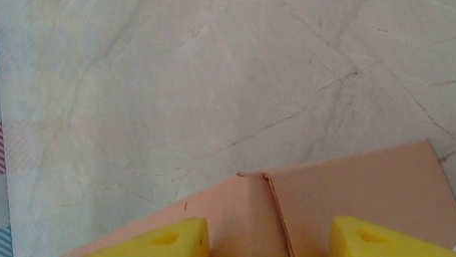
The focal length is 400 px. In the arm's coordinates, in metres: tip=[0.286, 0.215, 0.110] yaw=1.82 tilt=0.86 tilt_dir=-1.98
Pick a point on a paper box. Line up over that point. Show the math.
Paper box: pixel (348, 198)
Going straight down, the gripper lands at: (269, 237)
Offset right in the picture ≈ 0.004 m
Offset up in the picture ≈ 0.004 m
Picture right, in the arm's axes = (cos(yaw), sin(yaw)) = (cos(1.82), sin(1.82)) = (-0.247, 0.969)
Picture up, in the arm's axes = (-sin(yaw), cos(yaw)) = (-0.969, -0.247)
Move = offset right × picture right + offset up × picture up = 0.004 × (-0.247, 0.969) + 0.004 × (-0.969, -0.247) = (-0.005, 0.003) m
Target = tip + move = (0.286, 0.215) + (-0.005, 0.003) = (0.281, 0.218) m
Length of the move = √((-0.005)² + 0.003²) = 0.006 m
Lined up before the move (within 0.02 m)? 0.006 < 0.02, so yes
